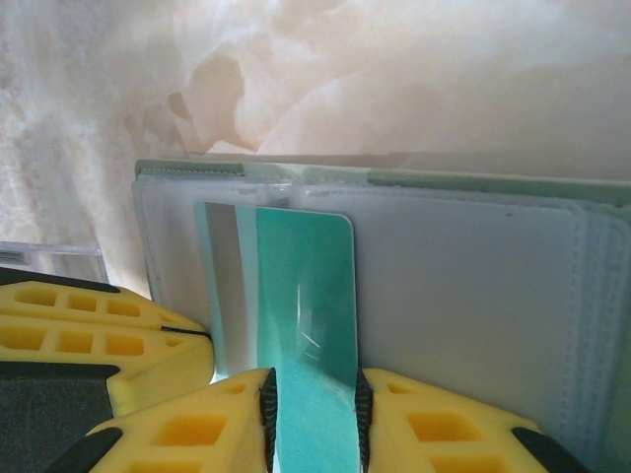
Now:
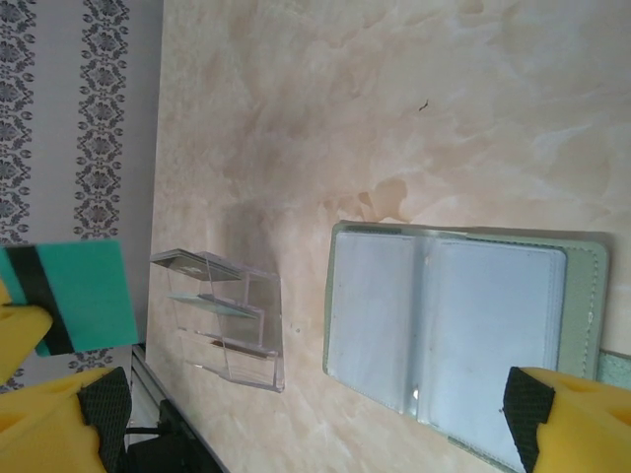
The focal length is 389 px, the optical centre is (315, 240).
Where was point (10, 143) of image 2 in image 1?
out of view
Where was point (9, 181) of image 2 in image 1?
out of view
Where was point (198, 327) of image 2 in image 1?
hidden
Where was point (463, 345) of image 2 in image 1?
hidden
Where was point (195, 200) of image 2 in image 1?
out of view
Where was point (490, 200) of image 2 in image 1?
[415, 84]
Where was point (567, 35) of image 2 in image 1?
out of view
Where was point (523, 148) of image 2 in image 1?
out of view
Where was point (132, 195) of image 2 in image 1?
out of view
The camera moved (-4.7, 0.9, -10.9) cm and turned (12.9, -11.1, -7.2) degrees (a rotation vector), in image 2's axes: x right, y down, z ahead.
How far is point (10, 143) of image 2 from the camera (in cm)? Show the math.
In image 1: out of view, so can't triangulate
Estimated depth ≈ 59.6 cm
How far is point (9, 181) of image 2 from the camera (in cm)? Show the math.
In image 1: out of view, so can't triangulate
Estimated depth ≈ 59.9 cm
